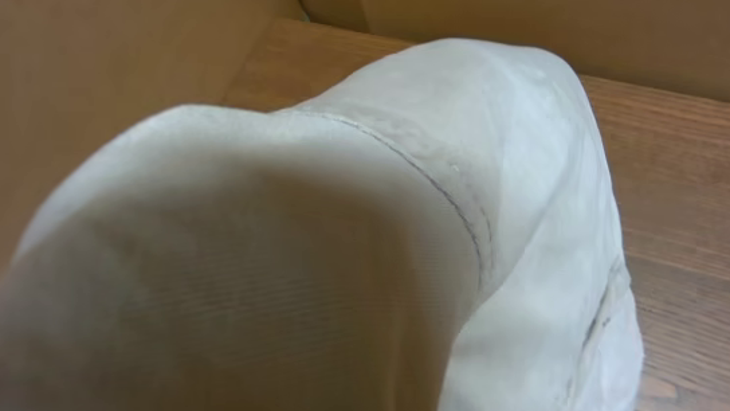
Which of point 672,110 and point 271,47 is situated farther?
point 271,47

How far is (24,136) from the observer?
299 mm

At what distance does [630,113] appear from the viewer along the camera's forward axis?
0.405 m

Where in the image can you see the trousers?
[325, 277]

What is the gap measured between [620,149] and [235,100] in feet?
1.286

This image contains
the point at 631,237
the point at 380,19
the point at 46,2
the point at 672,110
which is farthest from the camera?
the point at 380,19

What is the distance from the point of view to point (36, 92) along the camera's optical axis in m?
0.299

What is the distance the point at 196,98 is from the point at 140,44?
0.280 feet

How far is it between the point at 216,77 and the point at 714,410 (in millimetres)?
514

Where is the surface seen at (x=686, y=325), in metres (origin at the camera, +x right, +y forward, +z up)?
(0.239, 0.326, -0.090)

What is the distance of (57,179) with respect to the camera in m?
0.329

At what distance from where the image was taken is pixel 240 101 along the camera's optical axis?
487 millimetres

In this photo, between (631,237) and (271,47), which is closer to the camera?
(631,237)

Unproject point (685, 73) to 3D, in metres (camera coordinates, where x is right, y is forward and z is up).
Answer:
(0.282, 0.390, 0.117)

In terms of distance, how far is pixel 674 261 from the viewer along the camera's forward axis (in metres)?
0.347

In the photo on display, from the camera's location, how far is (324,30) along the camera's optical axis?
20.33 inches

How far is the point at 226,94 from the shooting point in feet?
1.596

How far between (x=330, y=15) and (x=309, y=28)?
3.3cm
